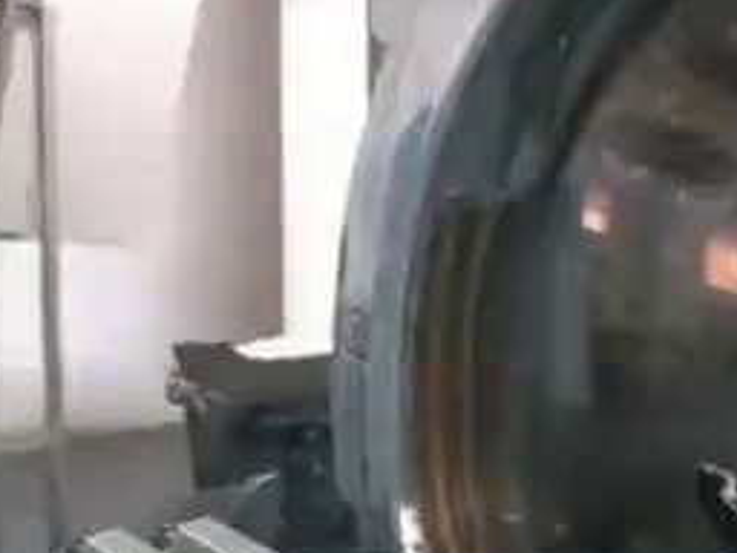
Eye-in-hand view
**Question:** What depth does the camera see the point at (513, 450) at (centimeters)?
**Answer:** 43.1 cm

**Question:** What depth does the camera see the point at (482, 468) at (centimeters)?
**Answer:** 42.4 cm

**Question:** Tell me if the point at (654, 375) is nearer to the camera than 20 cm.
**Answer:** no

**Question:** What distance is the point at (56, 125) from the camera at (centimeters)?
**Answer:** 145.1 cm

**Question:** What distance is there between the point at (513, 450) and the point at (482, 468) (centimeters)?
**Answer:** 1.8 cm

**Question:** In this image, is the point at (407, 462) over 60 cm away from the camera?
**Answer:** no

